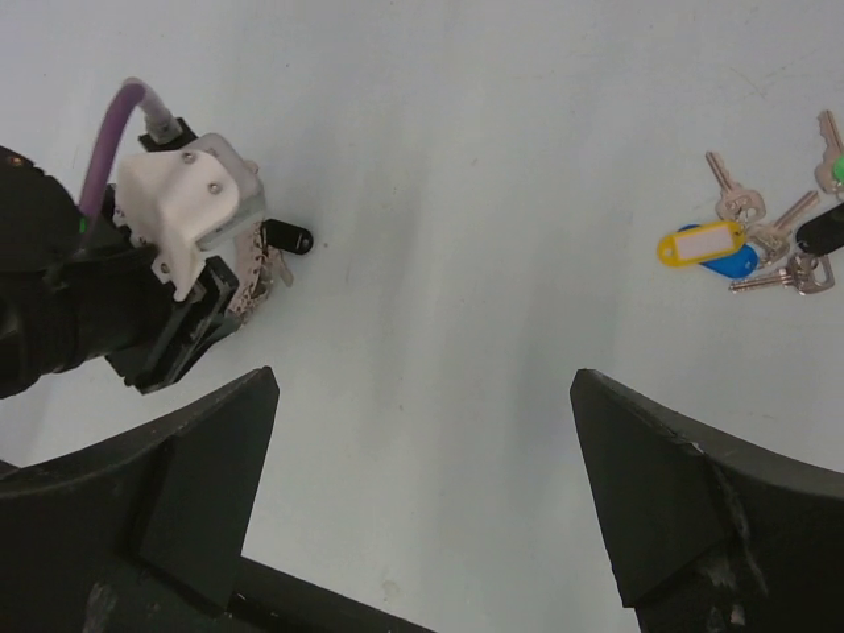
[INFO] the yellow-capped key located at (714, 240) real width: 2 centimetres.
[INFO] distance the black-capped key located at (819, 236) to the yellow-capped key located at (714, 240): 6 centimetres.
